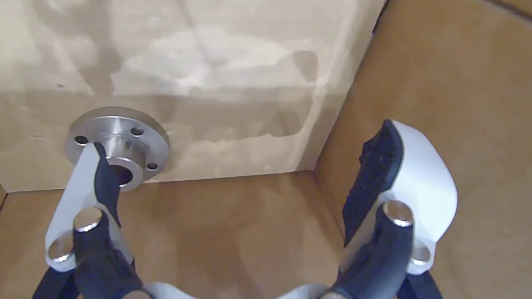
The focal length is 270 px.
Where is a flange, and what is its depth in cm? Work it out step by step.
Position in the image: (117, 139)
Opposite edges: (75, 120), (163, 169)
Apparent size = √((163 - 75)² + (169 - 120)²) = 101 px
Actual size ≈ 5.5 cm
Distance from the camera = focal length · actual size / apparent size = 270 · 5.5 / 101 = 14.7 cm
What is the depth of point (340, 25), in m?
0.128
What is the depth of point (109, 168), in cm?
10.6
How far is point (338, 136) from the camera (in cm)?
17.4
